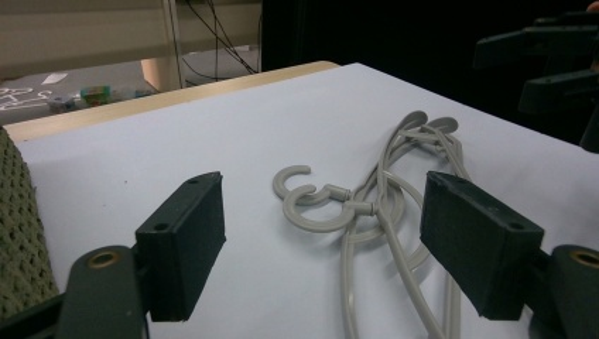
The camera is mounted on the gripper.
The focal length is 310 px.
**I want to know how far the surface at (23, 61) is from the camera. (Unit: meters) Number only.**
1.280

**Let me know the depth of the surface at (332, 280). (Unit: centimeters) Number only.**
24.3

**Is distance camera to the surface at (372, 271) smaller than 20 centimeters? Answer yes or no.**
no

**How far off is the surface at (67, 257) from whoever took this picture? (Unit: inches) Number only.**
9.4

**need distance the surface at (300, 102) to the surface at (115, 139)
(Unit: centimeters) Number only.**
27.1

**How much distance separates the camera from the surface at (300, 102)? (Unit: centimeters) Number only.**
50.1

